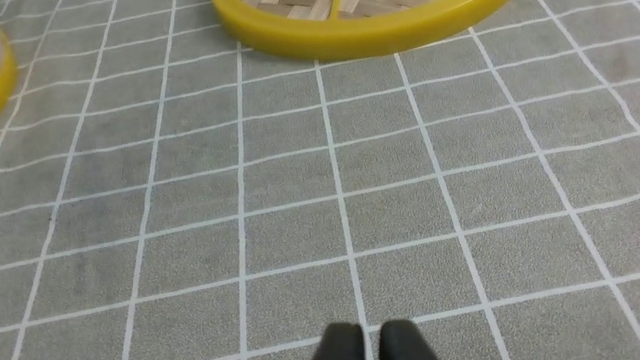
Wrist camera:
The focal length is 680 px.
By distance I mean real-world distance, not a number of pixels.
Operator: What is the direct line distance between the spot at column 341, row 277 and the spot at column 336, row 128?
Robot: 107 millimetres
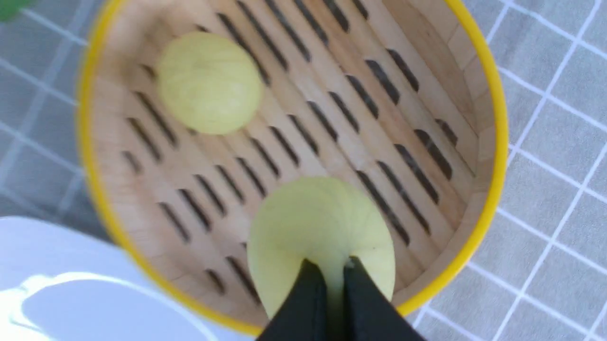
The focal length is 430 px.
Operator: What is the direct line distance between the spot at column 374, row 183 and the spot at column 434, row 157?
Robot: 37 millimetres
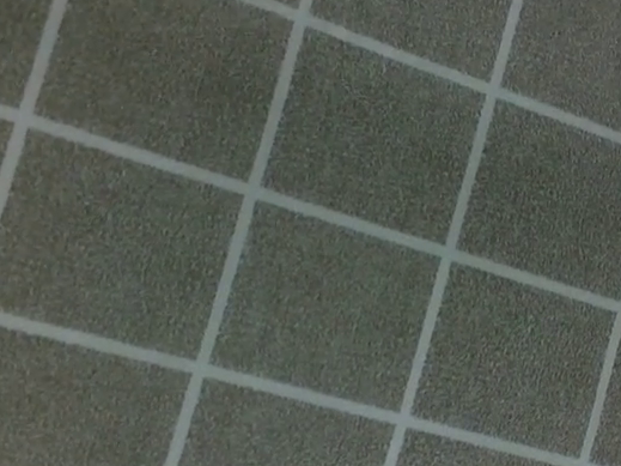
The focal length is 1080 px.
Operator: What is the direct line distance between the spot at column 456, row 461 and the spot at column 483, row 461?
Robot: 7 millimetres
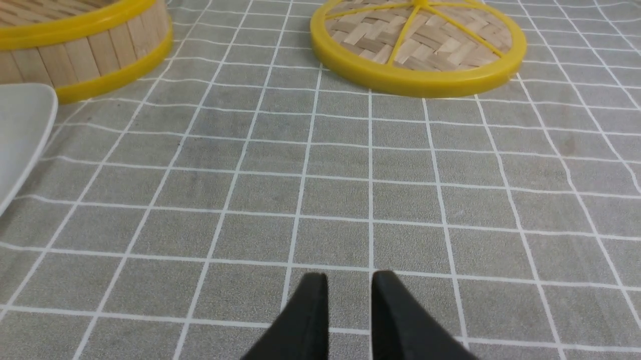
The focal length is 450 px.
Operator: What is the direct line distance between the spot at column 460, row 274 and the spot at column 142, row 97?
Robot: 302 millimetres
